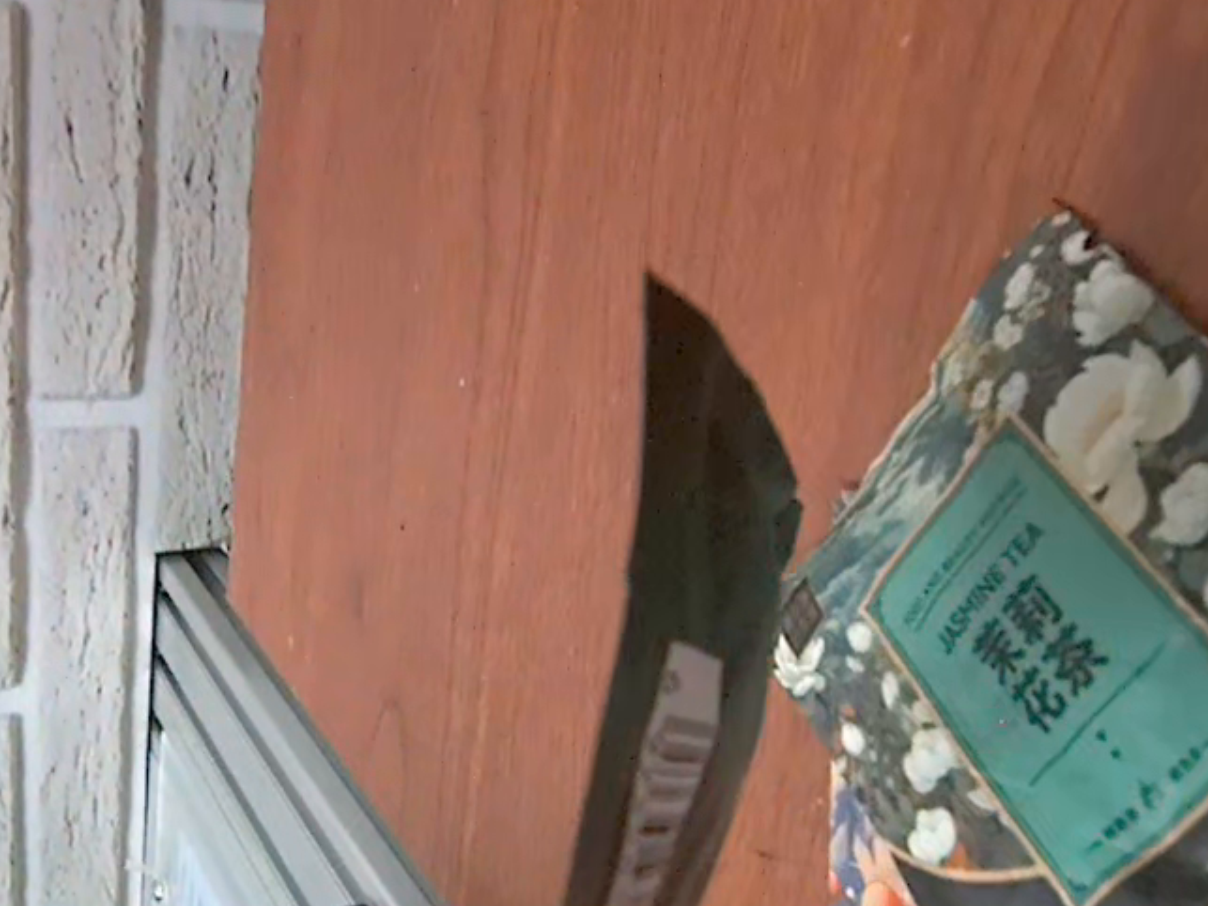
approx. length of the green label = 5 cm.
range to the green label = 16 cm.
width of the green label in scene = 3 cm.
